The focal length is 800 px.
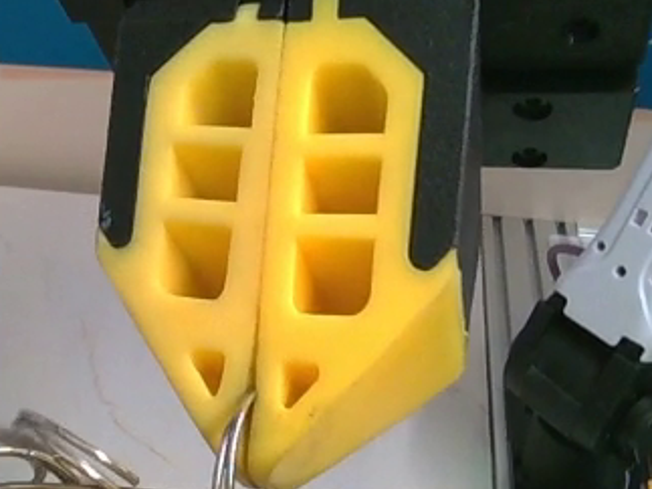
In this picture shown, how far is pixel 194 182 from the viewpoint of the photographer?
0.116 m

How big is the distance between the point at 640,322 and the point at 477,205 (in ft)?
1.165

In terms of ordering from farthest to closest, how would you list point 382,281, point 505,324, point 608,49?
point 505,324
point 608,49
point 382,281

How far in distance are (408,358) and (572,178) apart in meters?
0.711

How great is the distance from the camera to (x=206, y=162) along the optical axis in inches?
4.45

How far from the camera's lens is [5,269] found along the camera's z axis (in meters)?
0.705

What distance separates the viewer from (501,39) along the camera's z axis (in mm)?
141

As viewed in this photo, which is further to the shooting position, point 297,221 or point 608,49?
point 608,49

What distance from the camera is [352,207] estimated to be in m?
0.111

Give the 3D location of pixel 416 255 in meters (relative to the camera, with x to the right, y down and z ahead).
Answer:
(0.011, 0.001, 0.102)

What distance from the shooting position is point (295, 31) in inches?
4.36

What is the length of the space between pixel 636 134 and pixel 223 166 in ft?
2.290

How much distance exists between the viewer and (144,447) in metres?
0.554

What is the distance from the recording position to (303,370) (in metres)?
0.104

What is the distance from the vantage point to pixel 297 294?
107mm

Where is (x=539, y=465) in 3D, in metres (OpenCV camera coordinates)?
(0.131, 0.137, 0.506)

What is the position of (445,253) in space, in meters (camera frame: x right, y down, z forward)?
(0.014, 0.001, 0.101)

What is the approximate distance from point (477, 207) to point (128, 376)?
1.751 feet

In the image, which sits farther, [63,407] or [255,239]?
[63,407]

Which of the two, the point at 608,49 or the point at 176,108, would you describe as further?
the point at 608,49

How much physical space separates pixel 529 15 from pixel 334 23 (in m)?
0.042

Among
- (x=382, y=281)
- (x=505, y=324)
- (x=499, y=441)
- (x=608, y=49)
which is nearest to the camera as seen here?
(x=382, y=281)

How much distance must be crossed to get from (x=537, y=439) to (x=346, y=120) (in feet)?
1.402
